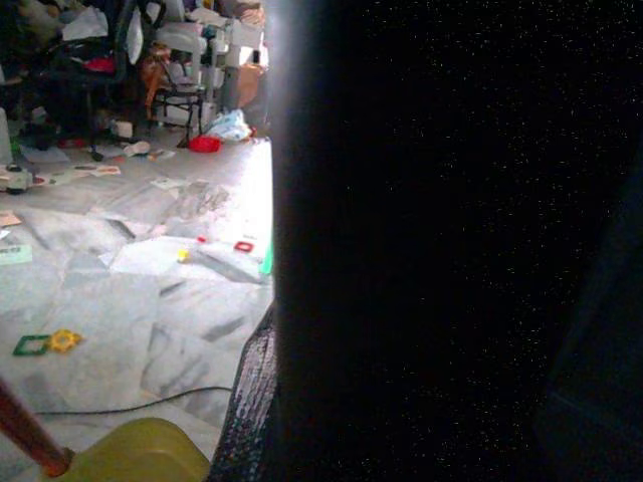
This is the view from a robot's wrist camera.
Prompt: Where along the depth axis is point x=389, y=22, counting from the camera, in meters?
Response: 0.049 meters.

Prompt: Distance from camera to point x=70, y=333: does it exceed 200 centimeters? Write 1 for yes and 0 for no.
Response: 0

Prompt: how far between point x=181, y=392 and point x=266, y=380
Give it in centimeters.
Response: 104.2 centimeters.

